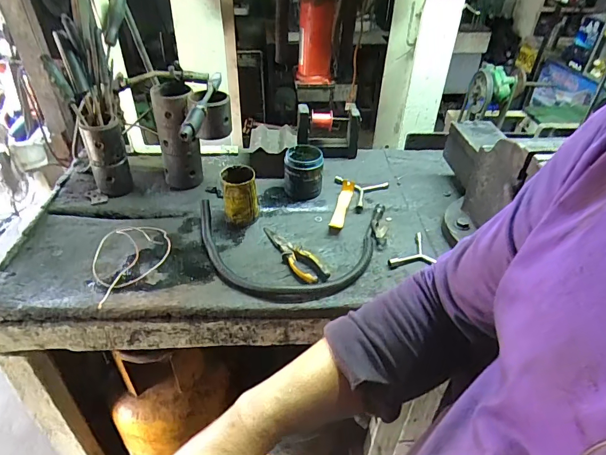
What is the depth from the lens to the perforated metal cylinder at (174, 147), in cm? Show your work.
Edges: (167, 80), (185, 190)
Real span across the line of sight: about 26.1 cm
Apparent span = sqrt((185 - 167)^2 + (190 - 80)^2) = 111 px
Focal length: about 400 px
Distance from the camera = focal length * real span / apparent span = 400 * 26.1 / 111 = 94.1 cm
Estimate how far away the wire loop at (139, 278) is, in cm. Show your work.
Edges: (94, 280), (166, 231)
Real span across the line of sight: about 17.4 cm
Apparent span = sqrt((166 - 94)^2 + (280 - 231)^2) = 87 px
Distance from the camera = focal length * real span / apparent span = 400 * 17.4 / 87 = 80.0 cm
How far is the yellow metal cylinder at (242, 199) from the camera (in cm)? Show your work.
Edges: (237, 164), (244, 226)
Real span across the line of sight: about 13.6 cm
Apparent span = sqrt((244 - 237)^2 + (226 - 164)^2) = 62 px
Distance from the camera = focal length * real span / apparent span = 400 * 13.6 / 62 = 87.7 cm
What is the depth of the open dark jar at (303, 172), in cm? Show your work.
Edges: (303, 144), (303, 200)
Real span across the line of sight: about 13.7 cm
Apparent span = 200 - 144 = 56 px
Distance from the camera = focal length * real span / apparent span = 400 * 13.7 / 56 = 97.9 cm
